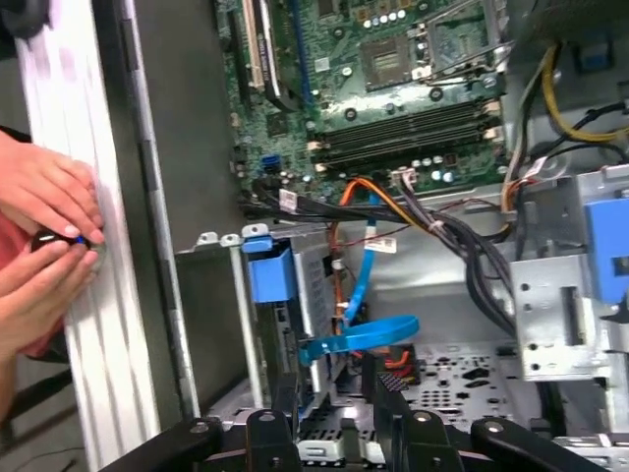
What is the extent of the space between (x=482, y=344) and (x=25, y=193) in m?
0.501

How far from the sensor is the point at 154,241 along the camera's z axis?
0.802ft

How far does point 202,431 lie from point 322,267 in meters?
0.191

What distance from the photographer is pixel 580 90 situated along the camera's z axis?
1.011 feet

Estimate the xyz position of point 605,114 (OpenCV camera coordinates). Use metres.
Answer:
(0.231, -0.099, 0.304)

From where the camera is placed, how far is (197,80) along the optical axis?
13.04 inches

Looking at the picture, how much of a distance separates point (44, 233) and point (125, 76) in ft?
0.946

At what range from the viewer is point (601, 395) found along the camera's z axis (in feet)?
0.619

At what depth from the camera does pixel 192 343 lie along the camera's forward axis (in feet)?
0.915

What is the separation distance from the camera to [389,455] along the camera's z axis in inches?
4.53

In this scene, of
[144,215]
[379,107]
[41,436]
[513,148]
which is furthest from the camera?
[41,436]

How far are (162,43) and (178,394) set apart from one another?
244 millimetres

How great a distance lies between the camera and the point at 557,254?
0.743 feet

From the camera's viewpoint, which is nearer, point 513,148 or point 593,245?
point 593,245

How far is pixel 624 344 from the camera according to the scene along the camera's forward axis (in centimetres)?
17.6

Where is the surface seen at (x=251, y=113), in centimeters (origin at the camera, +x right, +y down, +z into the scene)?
(-6.0, -12.6, 38.6)

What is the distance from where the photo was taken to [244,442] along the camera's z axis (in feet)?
0.342

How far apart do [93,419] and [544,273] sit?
0.553 meters

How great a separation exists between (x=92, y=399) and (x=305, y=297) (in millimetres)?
419

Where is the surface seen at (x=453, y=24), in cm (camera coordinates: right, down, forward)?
(11.8, -18.1, 32.3)

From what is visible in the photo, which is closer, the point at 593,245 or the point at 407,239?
the point at 593,245

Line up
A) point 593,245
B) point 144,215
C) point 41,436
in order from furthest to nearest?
point 41,436 > point 144,215 > point 593,245

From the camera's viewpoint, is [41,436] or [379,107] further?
[41,436]
